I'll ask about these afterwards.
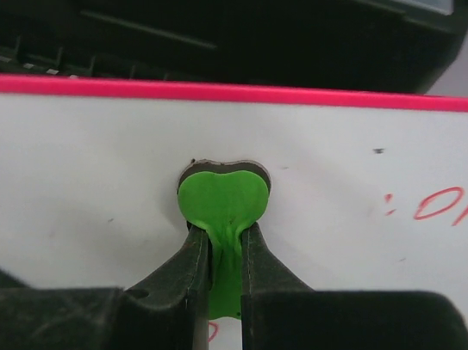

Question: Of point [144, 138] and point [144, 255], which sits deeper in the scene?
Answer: point [144, 255]

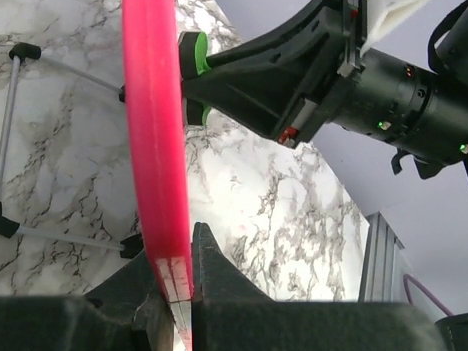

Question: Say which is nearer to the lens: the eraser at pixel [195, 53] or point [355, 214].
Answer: the eraser at pixel [195, 53]

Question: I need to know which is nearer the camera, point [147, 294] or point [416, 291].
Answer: point [147, 294]

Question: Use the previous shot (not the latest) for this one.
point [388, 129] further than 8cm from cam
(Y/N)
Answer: Y

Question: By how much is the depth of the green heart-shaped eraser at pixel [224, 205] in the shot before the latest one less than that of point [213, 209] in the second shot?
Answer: 27.2cm

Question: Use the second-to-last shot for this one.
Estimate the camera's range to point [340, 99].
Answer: approximately 13.0cm

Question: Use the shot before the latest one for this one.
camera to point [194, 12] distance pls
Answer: approximately 21.4cm

